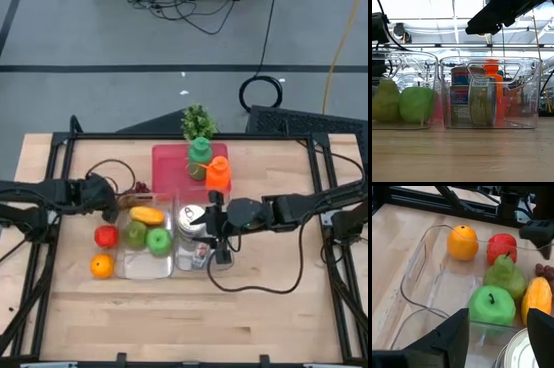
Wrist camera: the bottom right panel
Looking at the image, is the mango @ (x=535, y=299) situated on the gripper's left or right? Right.
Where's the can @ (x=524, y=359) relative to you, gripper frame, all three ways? 29 mm right / 68 mm down / 33 mm forward.
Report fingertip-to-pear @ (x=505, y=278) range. 191 mm.
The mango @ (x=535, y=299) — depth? 296 mm.
